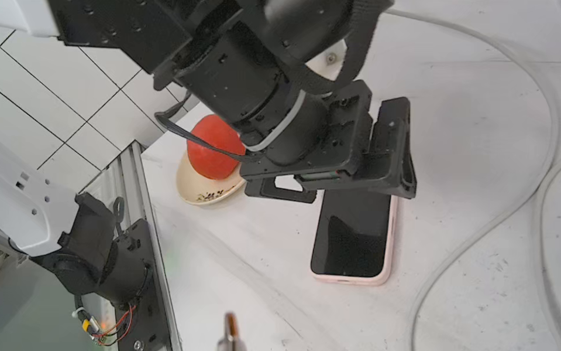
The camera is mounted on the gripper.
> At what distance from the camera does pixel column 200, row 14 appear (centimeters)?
Maybe 19.9 cm.
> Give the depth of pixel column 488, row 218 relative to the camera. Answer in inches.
Maybe 14.0 in.
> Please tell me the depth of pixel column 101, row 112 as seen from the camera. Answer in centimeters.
It's about 69.4 cm away.
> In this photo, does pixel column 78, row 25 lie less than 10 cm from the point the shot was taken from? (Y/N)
N
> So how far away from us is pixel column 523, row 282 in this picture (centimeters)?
The depth is 31.5 cm.
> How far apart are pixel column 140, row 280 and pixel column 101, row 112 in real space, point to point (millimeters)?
My estimate is 347 mm.
